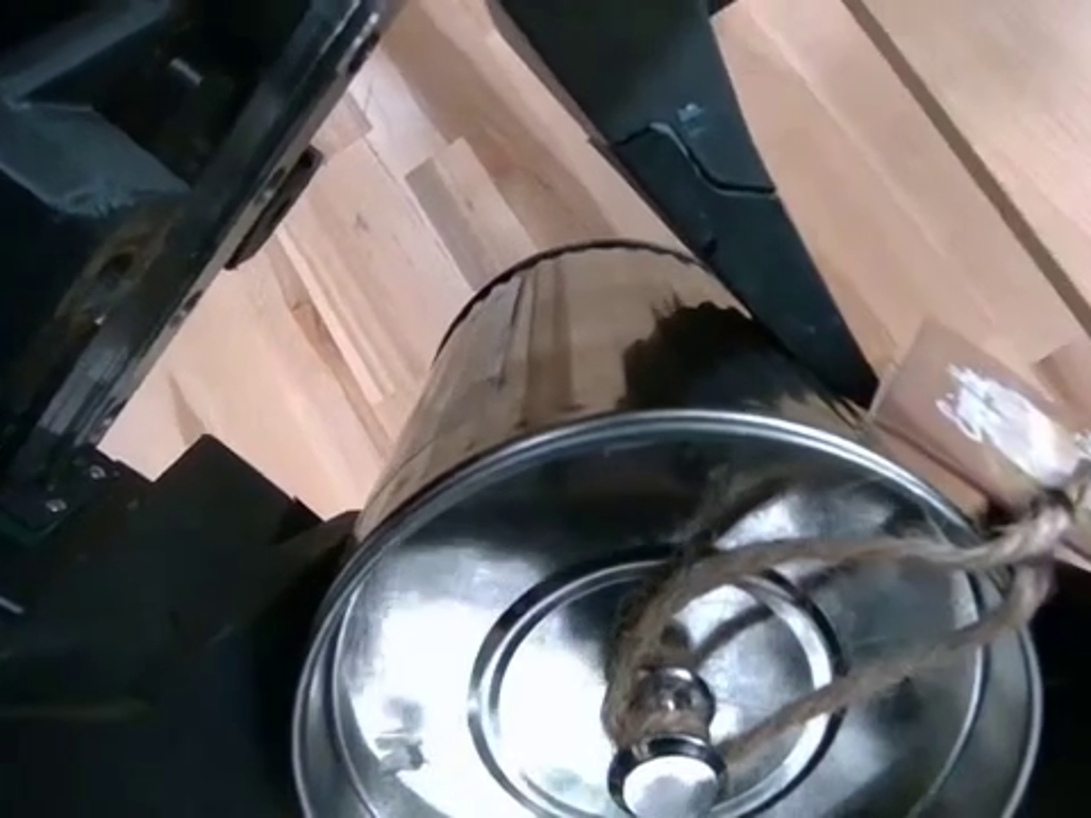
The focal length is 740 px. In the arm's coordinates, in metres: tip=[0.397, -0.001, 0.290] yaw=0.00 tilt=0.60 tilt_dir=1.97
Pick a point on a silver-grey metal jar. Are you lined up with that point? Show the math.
Silver-grey metal jar: pixel (621, 432)
Spot straight below the gripper: (647, 536)
Gap right in the picture ≈ 0.006 m, ignoring height (the point only appears left of the landing spot because of the viewpoint)
Gap up in the picture ≈ 0.008 m
Picture right, in the arm's axes = (cos(yaw), sin(yaw)) = (cos(0.00), sin(0.00)) = (1.000, 0.000)
Picture up, in the arm's axes = (-sin(yaw), cos(yaw)) = (0.000, 1.000)
Move = gap right * picture right + gap up * picture up = 0.006 * (1.000, 0.000) + 0.008 * (0.000, 1.000) = (0.006, 0.008) m
Goal = tip + move = (0.397, -0.001) + (0.006, 0.008) = (0.403, 0.007) m
Length of the move = sqrt(0.006^2 + 0.008^2) = 0.010 m
Lined up (within 0.02 m)? 0.010 < 0.02, so yes
